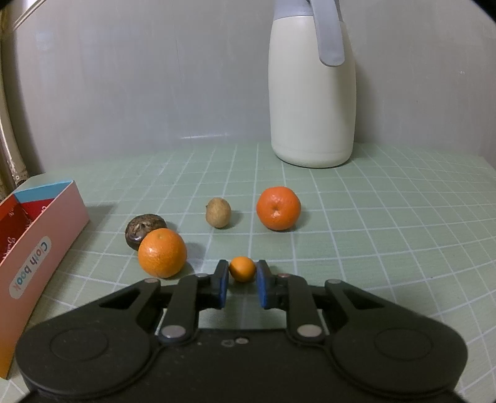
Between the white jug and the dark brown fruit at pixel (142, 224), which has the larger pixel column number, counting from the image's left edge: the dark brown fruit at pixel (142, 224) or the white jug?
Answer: the white jug
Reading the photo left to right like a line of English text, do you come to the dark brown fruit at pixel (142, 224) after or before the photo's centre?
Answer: before
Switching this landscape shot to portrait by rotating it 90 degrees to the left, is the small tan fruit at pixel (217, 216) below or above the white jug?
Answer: below
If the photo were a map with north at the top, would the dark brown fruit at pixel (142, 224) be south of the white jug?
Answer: yes
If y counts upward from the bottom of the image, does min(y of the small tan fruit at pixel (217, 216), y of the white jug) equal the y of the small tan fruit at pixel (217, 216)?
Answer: yes
